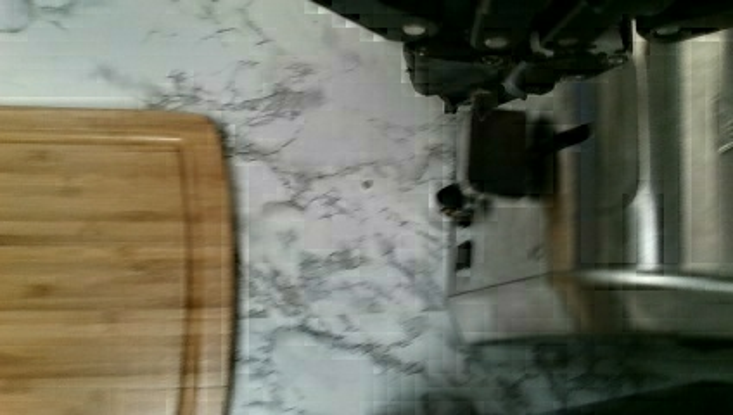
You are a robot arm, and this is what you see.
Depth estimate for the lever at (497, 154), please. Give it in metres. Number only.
0.224
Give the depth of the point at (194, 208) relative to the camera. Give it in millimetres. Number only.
328
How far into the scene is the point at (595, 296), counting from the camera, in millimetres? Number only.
201
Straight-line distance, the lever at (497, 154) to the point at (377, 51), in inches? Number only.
7.7
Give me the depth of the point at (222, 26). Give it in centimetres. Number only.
38.0
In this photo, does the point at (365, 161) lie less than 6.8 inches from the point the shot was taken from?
No
